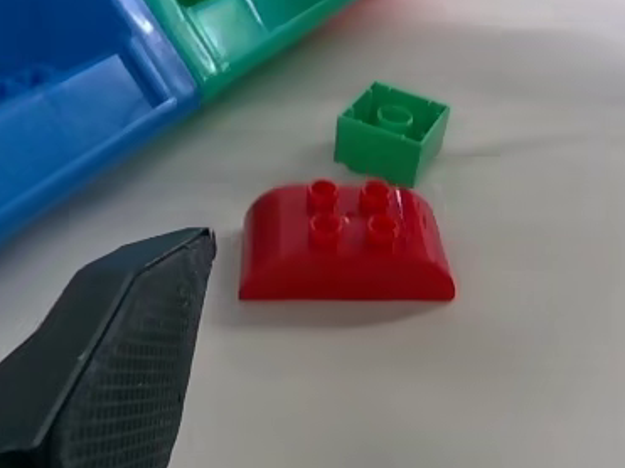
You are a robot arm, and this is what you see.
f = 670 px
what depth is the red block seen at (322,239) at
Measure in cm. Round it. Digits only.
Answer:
18
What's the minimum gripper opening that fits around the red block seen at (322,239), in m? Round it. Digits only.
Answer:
0.03
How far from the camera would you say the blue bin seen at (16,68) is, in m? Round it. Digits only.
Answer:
0.22
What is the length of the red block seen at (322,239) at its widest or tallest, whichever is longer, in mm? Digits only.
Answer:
57
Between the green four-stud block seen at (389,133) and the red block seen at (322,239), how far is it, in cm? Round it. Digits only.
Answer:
6
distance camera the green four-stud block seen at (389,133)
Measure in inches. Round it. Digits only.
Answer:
9
